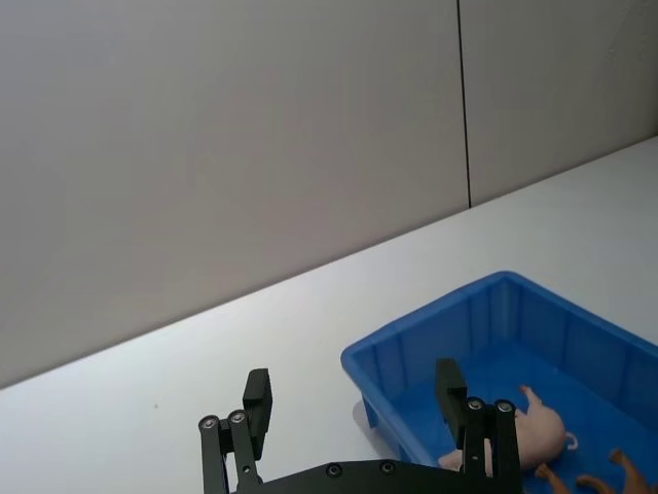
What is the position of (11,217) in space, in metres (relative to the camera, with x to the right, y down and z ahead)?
(-0.326, -0.024, 0.410)

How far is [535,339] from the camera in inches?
13.82

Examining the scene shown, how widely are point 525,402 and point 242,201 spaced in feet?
1.204

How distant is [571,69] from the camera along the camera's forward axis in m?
0.624

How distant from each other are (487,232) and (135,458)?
0.482m

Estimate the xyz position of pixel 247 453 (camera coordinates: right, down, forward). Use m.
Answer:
(-0.030, 0.076, 0.145)

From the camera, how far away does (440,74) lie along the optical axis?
0.548 meters

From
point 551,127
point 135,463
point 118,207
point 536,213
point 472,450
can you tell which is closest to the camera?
point 472,450

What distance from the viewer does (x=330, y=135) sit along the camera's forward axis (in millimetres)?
517

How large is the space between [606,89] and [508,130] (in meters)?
0.202

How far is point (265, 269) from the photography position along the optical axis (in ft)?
1.791

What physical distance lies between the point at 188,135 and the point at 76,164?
11.7cm

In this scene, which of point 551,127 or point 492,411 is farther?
point 551,127

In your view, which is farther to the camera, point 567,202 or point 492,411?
point 567,202

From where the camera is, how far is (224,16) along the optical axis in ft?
1.397

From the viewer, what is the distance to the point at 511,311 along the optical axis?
36.6cm

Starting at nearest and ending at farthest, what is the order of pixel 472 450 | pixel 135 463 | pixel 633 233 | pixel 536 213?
pixel 472 450 → pixel 135 463 → pixel 633 233 → pixel 536 213

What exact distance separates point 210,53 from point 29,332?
1.222 ft

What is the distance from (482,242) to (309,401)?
0.315m

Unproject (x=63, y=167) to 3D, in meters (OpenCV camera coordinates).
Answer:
(-0.276, -0.076, 0.414)

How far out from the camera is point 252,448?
0.485ft

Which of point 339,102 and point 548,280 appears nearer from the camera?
point 548,280

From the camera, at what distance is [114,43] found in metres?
0.397
